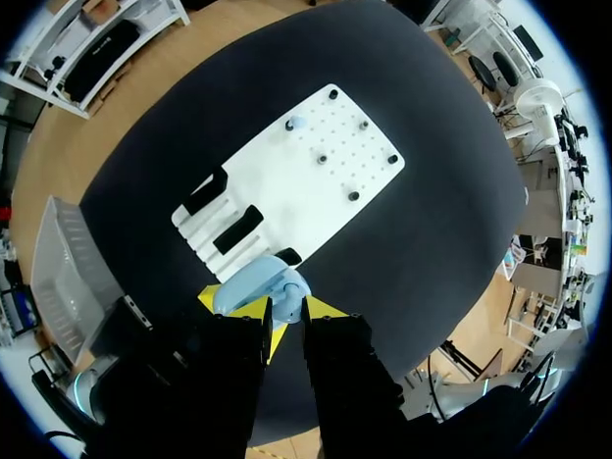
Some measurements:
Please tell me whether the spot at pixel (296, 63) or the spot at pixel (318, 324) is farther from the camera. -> the spot at pixel (296, 63)
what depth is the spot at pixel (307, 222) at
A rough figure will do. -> Close to 0.25 m.
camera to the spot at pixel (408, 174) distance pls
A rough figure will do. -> Close to 0.27 m.
